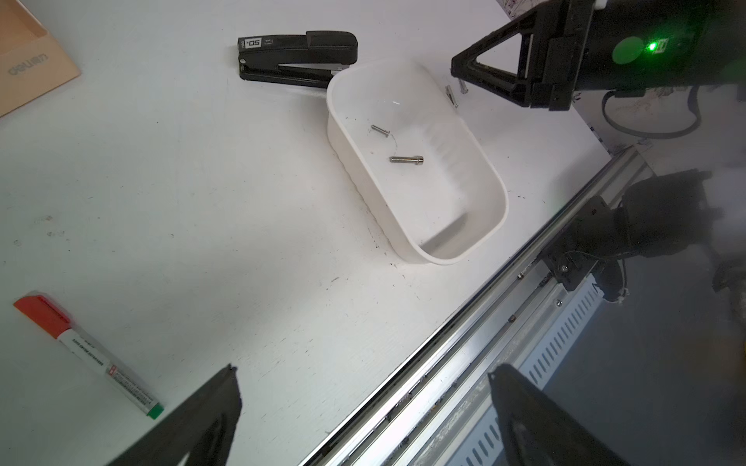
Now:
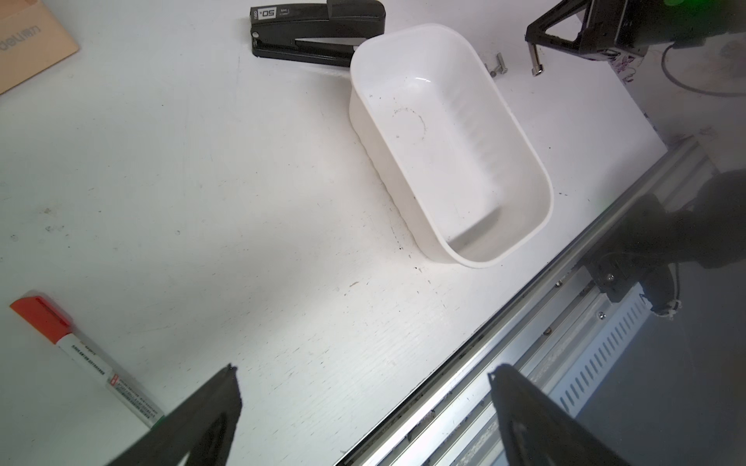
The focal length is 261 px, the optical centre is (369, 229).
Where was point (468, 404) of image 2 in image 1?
[442, 385]
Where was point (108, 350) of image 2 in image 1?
[106, 344]
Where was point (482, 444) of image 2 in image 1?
[455, 421]
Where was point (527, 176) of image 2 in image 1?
[486, 180]
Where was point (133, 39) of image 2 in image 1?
[131, 64]
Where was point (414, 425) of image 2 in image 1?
[393, 406]
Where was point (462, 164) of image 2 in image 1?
[431, 172]
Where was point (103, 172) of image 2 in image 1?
[102, 182]
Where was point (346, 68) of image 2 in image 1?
[324, 91]
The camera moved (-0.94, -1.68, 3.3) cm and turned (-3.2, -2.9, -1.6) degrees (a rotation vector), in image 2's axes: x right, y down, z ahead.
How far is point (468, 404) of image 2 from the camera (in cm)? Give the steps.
In image 1: (442, 385)
Lens distortion: small, but non-square pixels can throw off triangulation
Estimated depth ≈ 27.7 cm
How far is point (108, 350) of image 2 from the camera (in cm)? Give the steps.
In image 1: (106, 344)
Lens distortion: small
Without the rotation = (106, 344) rotated by (3.2, 2.9, 1.6) degrees = (134, 315)
Parallax in y = 315 − 350 = -35 px
Pixels from centre = 315 − 229 = 86 px
Depth = (focal length × move down − pixels from centre × move ahead) / parallax = (261 × (-1.68) − 86 × 3.3) / (-35) = (-438.48 − 283.8) / (-35) = -722.28 / (-35) = 20.6 cm
